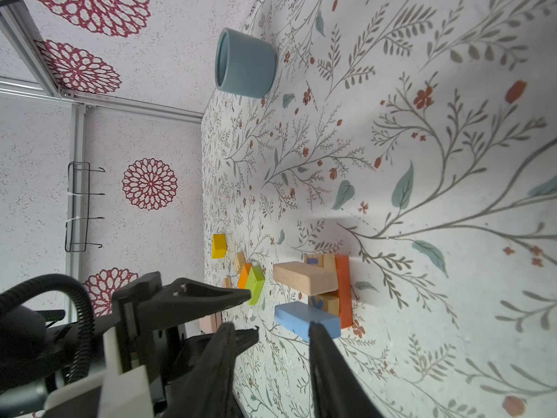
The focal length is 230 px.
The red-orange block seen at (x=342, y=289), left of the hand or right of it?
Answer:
right
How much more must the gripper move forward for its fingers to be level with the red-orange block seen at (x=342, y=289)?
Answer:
9.5 cm
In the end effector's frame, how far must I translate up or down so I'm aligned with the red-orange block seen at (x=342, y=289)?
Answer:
7.5 cm down
